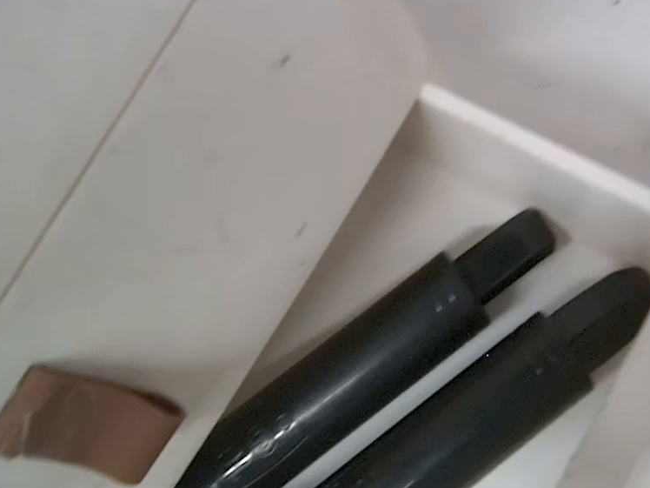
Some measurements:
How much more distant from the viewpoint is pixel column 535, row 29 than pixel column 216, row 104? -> 4.7 inches.
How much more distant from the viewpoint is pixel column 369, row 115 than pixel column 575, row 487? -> 1.8 inches.
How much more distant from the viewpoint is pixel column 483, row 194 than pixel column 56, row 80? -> 4.8 inches.
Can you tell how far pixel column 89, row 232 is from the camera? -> 5.4 inches.
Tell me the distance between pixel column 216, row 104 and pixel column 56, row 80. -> 1.3 inches.
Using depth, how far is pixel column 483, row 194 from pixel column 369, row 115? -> 3.4 inches.
